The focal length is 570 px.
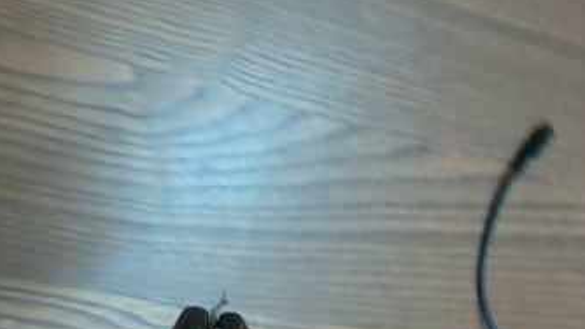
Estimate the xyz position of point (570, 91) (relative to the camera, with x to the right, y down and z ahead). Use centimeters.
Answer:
(18.4, -5.0, 40.6)

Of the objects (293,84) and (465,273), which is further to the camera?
(465,273)

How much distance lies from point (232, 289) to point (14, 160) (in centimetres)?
13.8

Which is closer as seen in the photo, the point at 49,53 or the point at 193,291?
the point at 49,53

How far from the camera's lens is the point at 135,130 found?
301 mm

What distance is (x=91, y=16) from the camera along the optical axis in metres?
0.290

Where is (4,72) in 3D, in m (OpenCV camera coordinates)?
(-0.149, -0.047, 0.275)

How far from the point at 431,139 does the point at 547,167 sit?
0.293ft

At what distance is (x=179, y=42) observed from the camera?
30.8 cm

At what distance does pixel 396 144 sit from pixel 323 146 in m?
0.049

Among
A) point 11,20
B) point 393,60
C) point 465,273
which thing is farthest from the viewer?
point 465,273

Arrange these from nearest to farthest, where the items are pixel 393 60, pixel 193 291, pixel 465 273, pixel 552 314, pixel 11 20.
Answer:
pixel 11 20
pixel 193 291
pixel 393 60
pixel 465 273
pixel 552 314

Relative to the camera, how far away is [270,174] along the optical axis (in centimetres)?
33.0

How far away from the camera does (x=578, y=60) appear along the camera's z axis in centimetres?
40.7

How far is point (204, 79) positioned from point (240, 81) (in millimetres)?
21

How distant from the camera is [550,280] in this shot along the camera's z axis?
404 millimetres

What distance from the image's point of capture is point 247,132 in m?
0.324

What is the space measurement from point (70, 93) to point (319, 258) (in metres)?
0.170

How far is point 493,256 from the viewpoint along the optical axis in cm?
38.7

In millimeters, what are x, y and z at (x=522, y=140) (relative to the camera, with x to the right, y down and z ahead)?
(148, -16, 393)

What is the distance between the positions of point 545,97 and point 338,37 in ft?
0.502

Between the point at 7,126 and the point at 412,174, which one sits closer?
the point at 7,126

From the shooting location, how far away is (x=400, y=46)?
1.174ft
